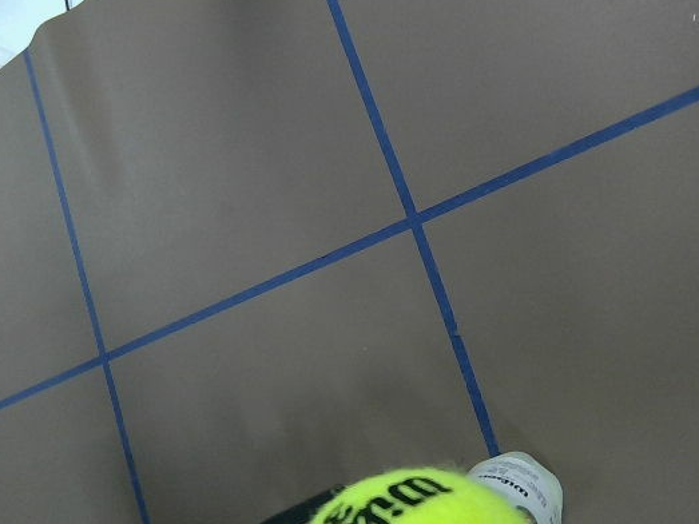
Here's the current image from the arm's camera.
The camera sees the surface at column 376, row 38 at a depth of 55.2 cm.
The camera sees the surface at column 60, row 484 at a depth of 73.1 cm.
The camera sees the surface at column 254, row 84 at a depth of 61.3 cm.
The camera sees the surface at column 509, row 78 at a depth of 49.6 cm.
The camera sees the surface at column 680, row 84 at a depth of 43.7 cm.
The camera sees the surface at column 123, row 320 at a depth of 69.0 cm.
